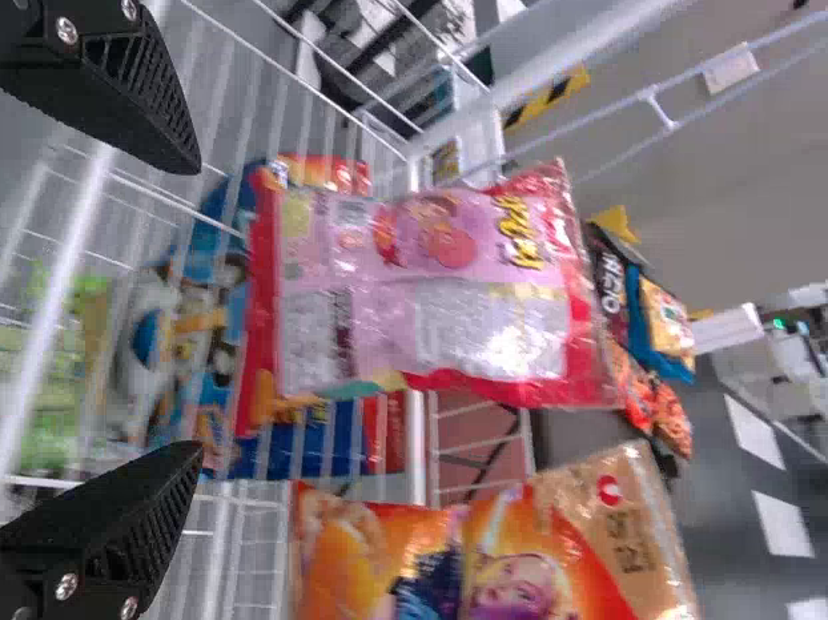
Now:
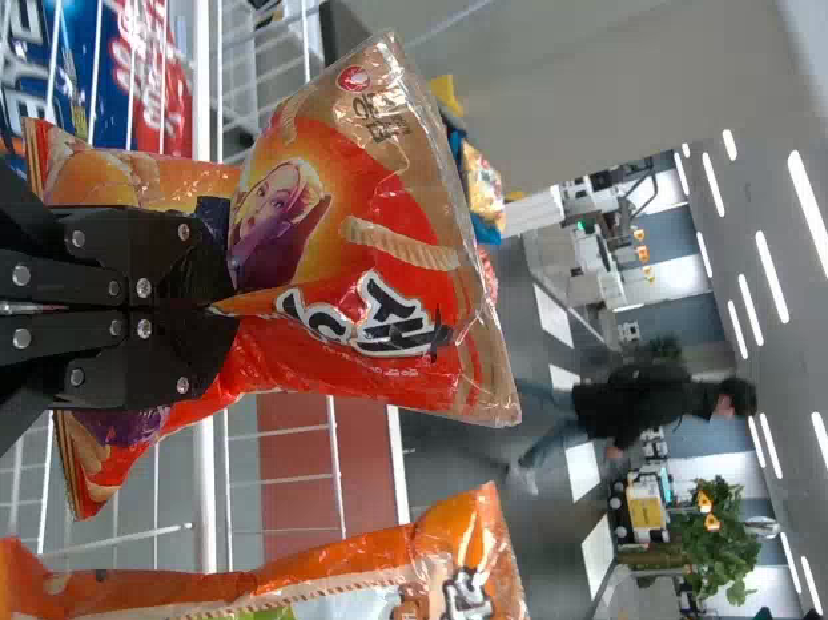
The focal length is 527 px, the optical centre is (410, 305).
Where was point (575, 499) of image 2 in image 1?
out of view
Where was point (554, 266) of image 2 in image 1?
[749, 372]
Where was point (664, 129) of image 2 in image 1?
out of view
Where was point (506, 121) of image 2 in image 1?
[688, 245]
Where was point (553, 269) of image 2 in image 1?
[747, 376]
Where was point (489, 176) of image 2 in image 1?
[673, 312]
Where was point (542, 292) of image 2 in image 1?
[736, 402]
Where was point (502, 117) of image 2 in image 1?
[683, 242]
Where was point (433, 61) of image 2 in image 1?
[606, 192]
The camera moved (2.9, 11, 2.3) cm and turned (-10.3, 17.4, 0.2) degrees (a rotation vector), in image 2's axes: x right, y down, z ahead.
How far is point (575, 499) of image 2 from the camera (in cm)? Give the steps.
Match in image 1: out of view, so can't triangulate
Depth ≈ 523.7 cm
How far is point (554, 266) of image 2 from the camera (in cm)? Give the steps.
Match in image 1: (749, 372)
Lens distortion: small
Corrected for the turn = (749, 372) rotated by (10.3, -17.4, -0.2) degrees = (553, 273)
Disparity in y = 273 - 266 = 7 px, too small to triangulate
Depth ≈ 619.0 cm
